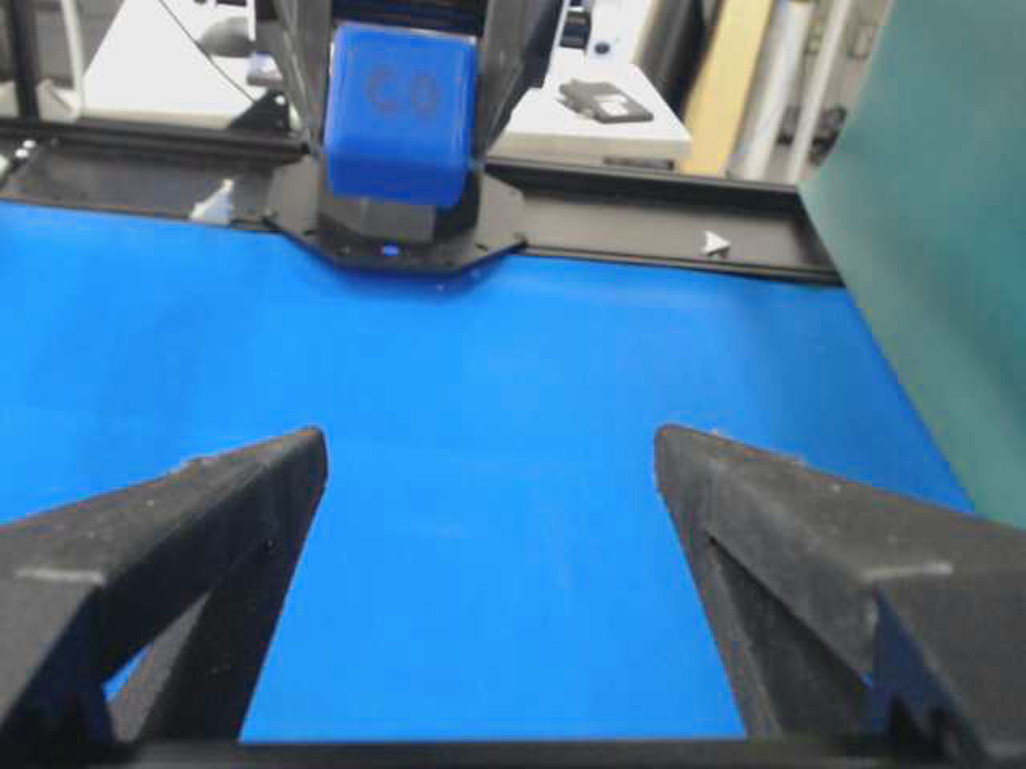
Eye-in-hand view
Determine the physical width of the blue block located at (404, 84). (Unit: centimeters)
Roughly 3.9 centimeters.
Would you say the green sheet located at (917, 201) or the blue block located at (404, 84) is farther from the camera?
the green sheet
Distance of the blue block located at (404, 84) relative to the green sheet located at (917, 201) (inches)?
It's about 23.4 inches.
